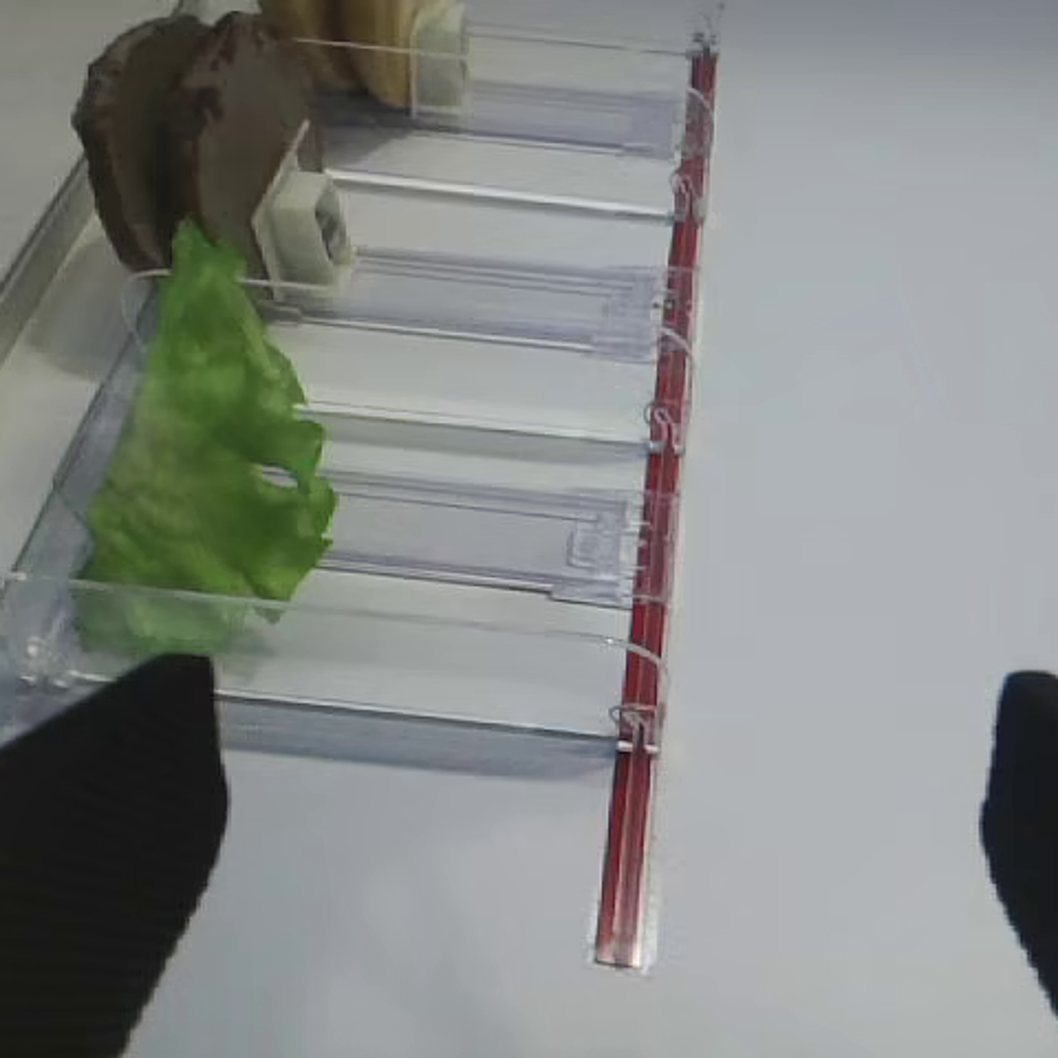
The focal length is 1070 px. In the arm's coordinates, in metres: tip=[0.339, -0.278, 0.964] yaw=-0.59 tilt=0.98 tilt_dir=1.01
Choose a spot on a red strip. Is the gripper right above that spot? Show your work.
Red strip: pixel (631, 799)
Spot straight below the gripper: (647, 996)
Error right in the image ≈ -0.004 m
Error up in the image ≈ 0.049 m
Image right, in the arm's axes = (cos(yaw), sin(yaw)) = (cos(-0.59), sin(-0.59)) = (0.831, -0.556)
Image up, in the arm's axes = (-sin(yaw), cos(yaw)) = (0.556, 0.831)
Move = error right · image right + error up · image up = -0.004 · (0.831, -0.556) + 0.049 · (0.556, 0.831) = (0.024, 0.043) m
Goal = tip + move = (0.339, -0.278) + (0.024, 0.043) = (0.363, -0.235) m
Distance to move = √(0.024² + 0.043²) = 0.049 m
Lined up (within 0.02 m)? 0.049 ≥ 0.02, so no
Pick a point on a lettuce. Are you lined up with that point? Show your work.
Lettuce: pixel (186, 516)
Spot straight below the gripper: (647, 996)
Error right in the image ≈ -0.118 m
Error up in the image ≈ 0.108 m
Image right, in the arm's axes = (cos(yaw), sin(yaw)) = (cos(-0.59), sin(-0.59)) = (0.831, -0.556)
Image up, in the arm's axes = (-sin(yaw), cos(yaw)) = (0.556, 0.831)
Move = error right · image right + error up · image up = -0.118 · (0.831, -0.556) + 0.108 · (0.556, 0.831) = (-0.038, 0.155) m
Goal = tip + move = (0.339, -0.278) + (-0.038, 0.155) = (0.301, -0.123) m
Distance to move = √((-0.038)² + 0.155²) = 0.160 m
Lined up (within 0.02 m)? 0.160 ≥ 0.02, so no
